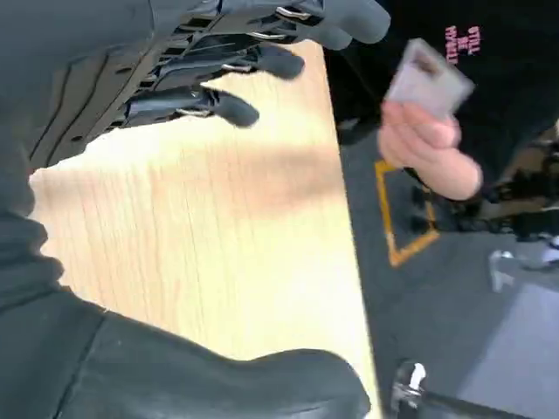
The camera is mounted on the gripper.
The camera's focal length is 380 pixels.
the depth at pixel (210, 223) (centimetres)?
around 39.5 centimetres
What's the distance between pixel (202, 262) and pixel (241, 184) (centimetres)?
around 10.0 centimetres
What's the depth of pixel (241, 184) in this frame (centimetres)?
around 43.2 centimetres
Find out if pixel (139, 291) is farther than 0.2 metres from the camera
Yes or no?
yes
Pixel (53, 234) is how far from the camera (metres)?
around 0.286 metres
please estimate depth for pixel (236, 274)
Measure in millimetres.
around 419 millimetres
